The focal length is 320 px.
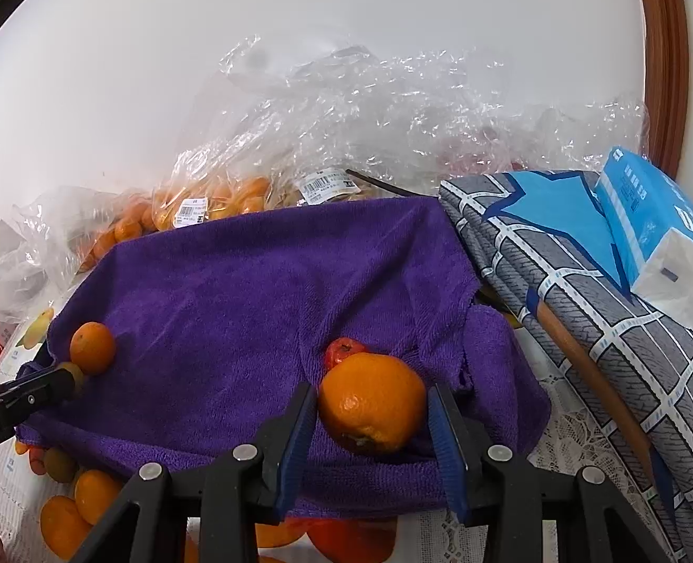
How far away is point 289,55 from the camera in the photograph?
1.057 ft

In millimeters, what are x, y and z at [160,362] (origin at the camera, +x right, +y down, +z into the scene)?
(-128, 52, 189)

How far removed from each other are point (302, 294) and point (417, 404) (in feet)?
0.413

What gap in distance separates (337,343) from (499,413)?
0.083 m

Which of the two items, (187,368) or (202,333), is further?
(202,333)

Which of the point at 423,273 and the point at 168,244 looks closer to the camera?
the point at 423,273

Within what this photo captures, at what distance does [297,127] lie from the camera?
1.102ft

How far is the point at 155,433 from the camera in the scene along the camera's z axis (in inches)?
5.76

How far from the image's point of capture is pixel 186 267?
27.3 cm

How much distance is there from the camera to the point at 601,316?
0.114 m

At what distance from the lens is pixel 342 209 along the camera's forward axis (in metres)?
0.251

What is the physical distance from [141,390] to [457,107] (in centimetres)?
39.4

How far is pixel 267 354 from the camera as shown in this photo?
18.2 centimetres

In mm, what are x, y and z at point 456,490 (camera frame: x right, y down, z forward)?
(27, 52, 65)

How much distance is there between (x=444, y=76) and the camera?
0.300 metres

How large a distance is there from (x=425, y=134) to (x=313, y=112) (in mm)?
128

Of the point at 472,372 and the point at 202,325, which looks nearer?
the point at 472,372

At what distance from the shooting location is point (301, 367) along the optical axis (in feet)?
0.555

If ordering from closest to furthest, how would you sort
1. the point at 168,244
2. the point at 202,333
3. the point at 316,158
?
the point at 202,333 < the point at 168,244 < the point at 316,158

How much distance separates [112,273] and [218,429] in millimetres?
228

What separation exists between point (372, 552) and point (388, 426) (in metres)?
0.059

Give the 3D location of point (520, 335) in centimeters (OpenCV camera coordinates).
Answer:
(10.3, 3.1, 17.1)

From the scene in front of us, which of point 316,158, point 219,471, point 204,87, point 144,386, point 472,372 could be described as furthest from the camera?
point 204,87
